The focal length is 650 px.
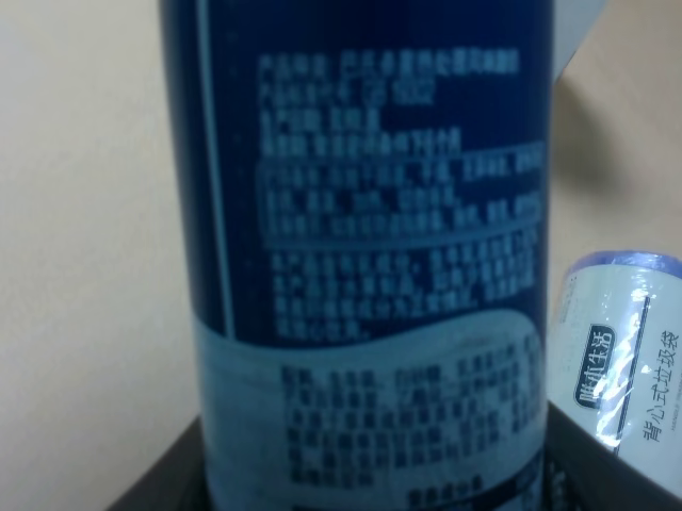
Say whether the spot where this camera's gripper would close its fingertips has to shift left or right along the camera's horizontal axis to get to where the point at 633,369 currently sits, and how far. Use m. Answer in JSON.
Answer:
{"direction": "right", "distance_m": 0.110}

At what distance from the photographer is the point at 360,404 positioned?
2.74 inches

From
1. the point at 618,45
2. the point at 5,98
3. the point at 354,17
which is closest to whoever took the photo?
the point at 354,17

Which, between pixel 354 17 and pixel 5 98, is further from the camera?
pixel 5 98

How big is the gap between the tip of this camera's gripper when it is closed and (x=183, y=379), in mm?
180

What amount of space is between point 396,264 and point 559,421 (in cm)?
4.9

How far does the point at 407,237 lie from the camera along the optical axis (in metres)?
0.07

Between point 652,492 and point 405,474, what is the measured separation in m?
0.03

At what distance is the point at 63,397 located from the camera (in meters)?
0.27

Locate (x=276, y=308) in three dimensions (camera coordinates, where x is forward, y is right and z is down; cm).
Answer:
(6.9, -0.7, 0.6)

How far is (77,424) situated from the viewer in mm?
269

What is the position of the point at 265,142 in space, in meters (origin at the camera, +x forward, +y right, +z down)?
(0.066, -0.008, -0.012)

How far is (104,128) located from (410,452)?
0.30 metres

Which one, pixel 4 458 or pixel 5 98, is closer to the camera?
pixel 4 458

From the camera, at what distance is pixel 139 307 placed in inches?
11.51

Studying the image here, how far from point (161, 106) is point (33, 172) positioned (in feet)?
0.23

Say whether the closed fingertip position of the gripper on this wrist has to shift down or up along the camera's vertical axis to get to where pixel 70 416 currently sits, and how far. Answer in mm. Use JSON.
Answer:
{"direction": "down", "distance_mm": 36}

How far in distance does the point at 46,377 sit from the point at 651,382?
0.803 ft

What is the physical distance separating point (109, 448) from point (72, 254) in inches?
3.50

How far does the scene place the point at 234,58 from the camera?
2.58 inches

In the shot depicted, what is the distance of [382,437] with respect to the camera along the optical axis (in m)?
0.07

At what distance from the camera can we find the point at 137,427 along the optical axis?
273mm

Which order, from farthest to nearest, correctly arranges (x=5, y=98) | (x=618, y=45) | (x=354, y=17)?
(x=618, y=45), (x=5, y=98), (x=354, y=17)

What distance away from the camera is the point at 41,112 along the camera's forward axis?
1.065ft

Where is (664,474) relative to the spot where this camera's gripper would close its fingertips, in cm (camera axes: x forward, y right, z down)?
(11.8, 11.4, 4.9)

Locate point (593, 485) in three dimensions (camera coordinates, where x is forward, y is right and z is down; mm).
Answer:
(81, 31, 28)

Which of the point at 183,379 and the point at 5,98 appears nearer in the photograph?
the point at 183,379
